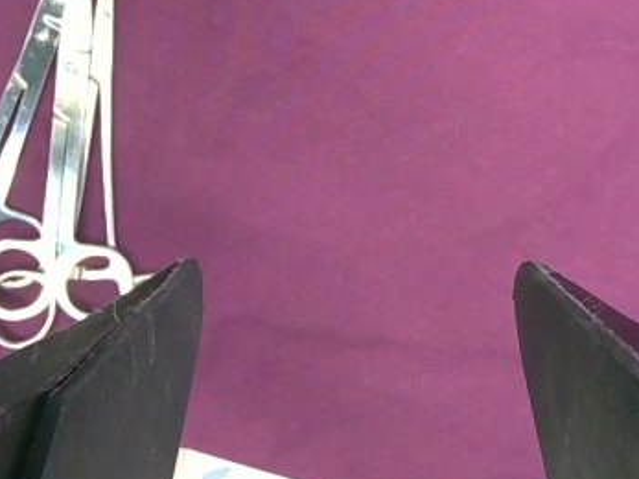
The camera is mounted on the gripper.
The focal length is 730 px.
Q: What's the z-distance of the surface at <453, 6> from the camera? Answer in a sentence.
A: In camera coordinates, the surface at <453, 6> has a depth of 27 centimetres.
Q: Tell me how far into the scene the surface at <343, 269> sits, measured from the camera. Answer in a sentence.
A: The surface at <343, 269> appears at a camera distance of 28 centimetres.
Q: The surface at <529, 435> — depth? Answer in a sentence.
A: The surface at <529, 435> lies at roughly 30 centimetres from the camera.
Q: Which is nearest the camera out of the surface at <343, 443> and the surface at <32, 70>? Answer in a sentence.
A: Of the surface at <343, 443> and the surface at <32, 70>, the camera is closer to the surface at <32, 70>.
Q: How much is the distance from the surface at <453, 6> to the surface at <453, 227>? Answer in a sentence.
A: The surface at <453, 6> and the surface at <453, 227> sit about 9 centimetres from each other.
Q: 20 centimetres: is the surface at <453, 227> farther than that from the camera?
A: Yes
Q: How far does the camera sit from the surface at <150, 247>? Answer in a sentence.
A: Along the camera's viewing axis, the surface at <150, 247> is 27 centimetres out.
